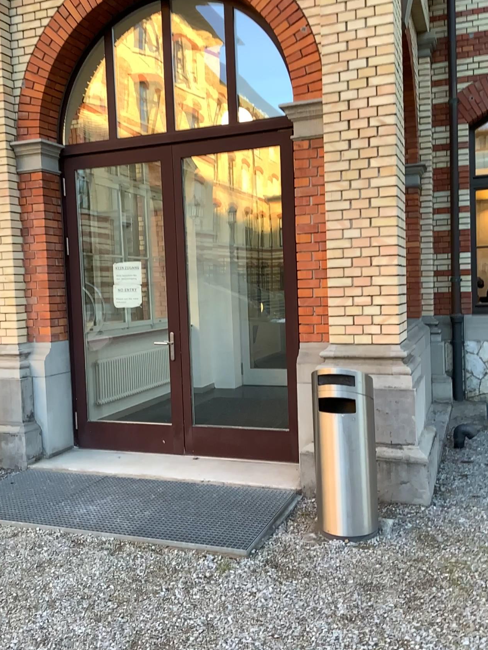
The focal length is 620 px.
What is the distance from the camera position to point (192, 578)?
10.9 feet

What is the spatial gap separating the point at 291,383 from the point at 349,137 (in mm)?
1913

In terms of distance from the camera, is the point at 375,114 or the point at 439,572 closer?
the point at 439,572

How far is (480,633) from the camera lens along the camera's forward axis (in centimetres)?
275

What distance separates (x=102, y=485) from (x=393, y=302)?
2616 millimetres

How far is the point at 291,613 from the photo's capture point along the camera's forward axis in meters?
2.96

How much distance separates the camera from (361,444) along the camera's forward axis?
3729mm

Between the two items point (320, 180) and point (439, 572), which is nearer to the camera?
point (439, 572)

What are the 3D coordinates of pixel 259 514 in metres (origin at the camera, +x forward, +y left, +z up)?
(4.07, -0.10, -1.24)

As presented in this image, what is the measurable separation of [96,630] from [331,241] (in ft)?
9.62

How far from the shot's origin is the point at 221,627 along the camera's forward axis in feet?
9.36

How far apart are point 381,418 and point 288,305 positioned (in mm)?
1143

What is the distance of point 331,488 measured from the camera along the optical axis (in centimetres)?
373

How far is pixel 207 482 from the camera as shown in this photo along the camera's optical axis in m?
4.82

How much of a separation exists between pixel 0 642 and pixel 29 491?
1.99 m

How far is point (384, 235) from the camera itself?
4366mm

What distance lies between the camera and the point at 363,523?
377 centimetres

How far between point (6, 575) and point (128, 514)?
92 centimetres

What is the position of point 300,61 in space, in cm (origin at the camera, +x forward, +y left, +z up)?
(463, -43, 200)

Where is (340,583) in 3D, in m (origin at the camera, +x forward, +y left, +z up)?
(3.22, -0.50, -1.34)
